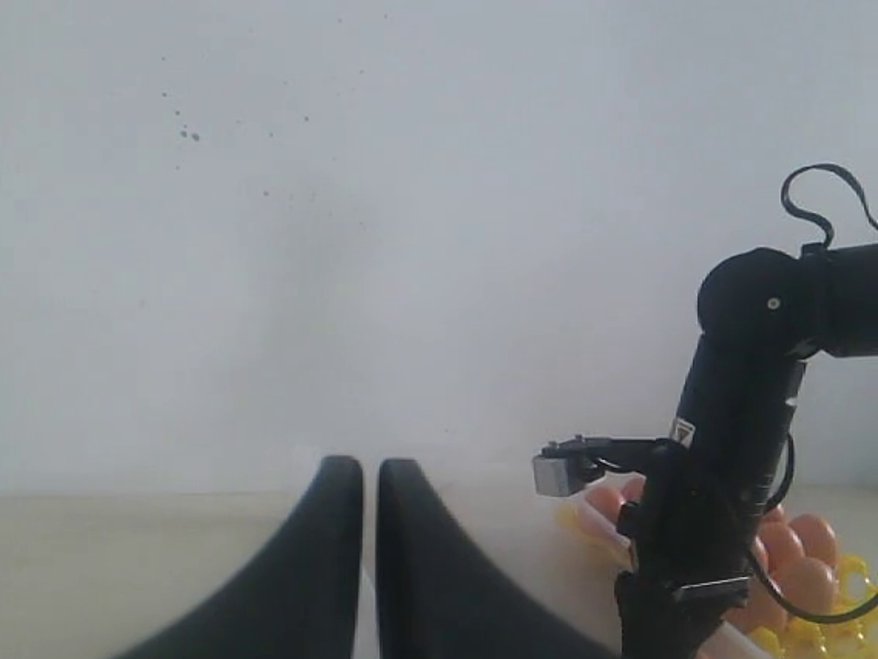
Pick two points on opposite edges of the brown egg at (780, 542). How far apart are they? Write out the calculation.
Real size: about 3.0 cm
Opposite edges: (774, 522), (787, 563)
Apparent size = sqrt((787 - 774)^2 + (563 - 522)^2) = 43 px
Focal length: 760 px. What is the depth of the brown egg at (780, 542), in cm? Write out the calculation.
Distance = focal length * real size / apparent size = 760 * 3.0 / 43 = 53.0 cm
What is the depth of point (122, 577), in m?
0.547
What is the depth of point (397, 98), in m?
0.606
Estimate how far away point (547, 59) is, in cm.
62.4
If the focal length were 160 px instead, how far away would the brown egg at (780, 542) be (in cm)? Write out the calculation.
Distance = focal length * real size / apparent size = 160 * 3.0 / 43 = 11.2 cm
